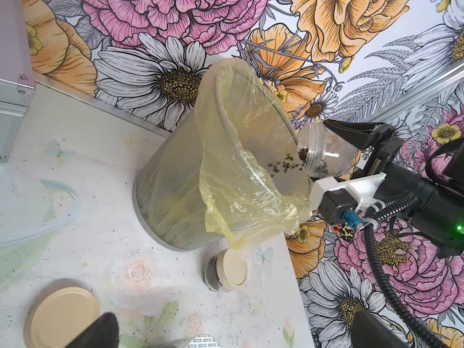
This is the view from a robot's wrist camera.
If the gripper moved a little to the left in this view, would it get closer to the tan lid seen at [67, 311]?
yes
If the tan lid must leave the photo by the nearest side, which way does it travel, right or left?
left
